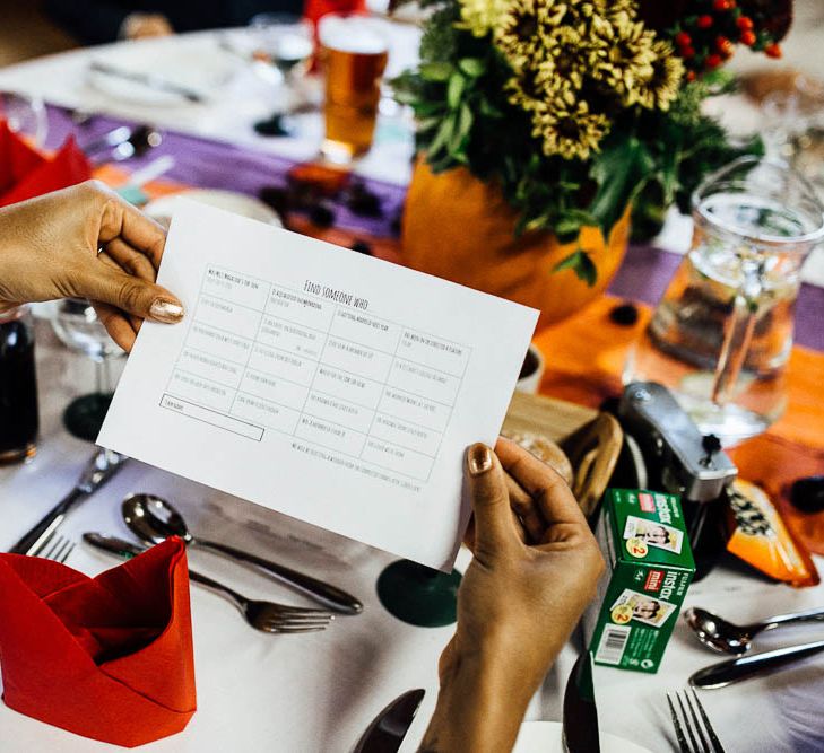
Q1. Give me the range from the camera to the dinner fork @ column 245, row 604. Reply in plain English.
A1. Roughly 79.3 cm from the viewpoint.

Q2. i need the depth for the silver spoon @ column 173, row 524
Reply in plain English.
A2. Around 84.3 cm.

Q3. Checking: how far is the green film box from my camera right now? Reply in plain English.
A3. Roughly 74.8 cm from the viewpoint.

Q4. Depth reading at point column 246, row 322? Reply in plain English.
A4. Somewhere near 75.3 cm.

